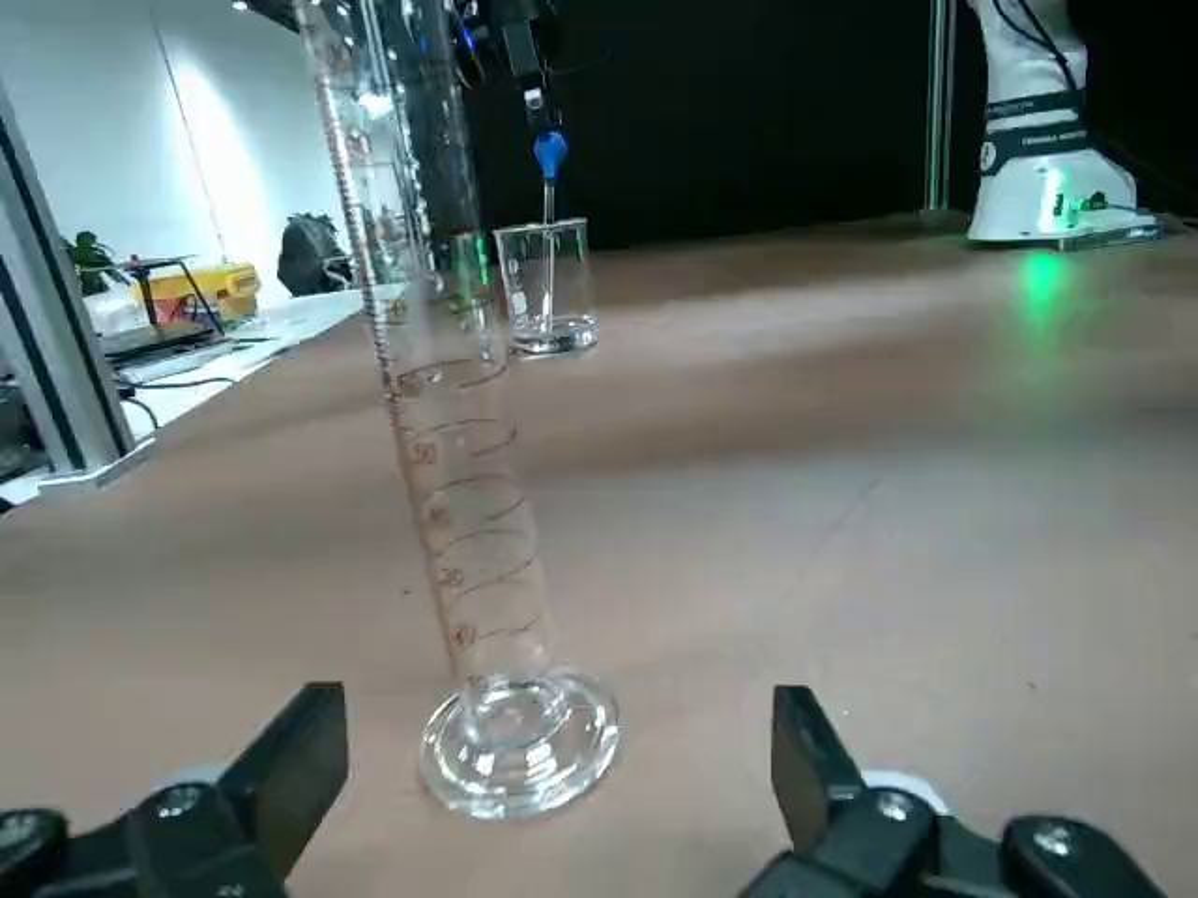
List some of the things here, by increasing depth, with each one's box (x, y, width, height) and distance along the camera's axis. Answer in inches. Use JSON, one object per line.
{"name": "clear glass graduated cylinder", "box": [294, 0, 326, 819], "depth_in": 8.7}
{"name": "clear glass beaker", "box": [494, 219, 103, 136], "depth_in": 27.3}
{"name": "yellow case", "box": [150, 264, 110, 58], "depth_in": 48.1}

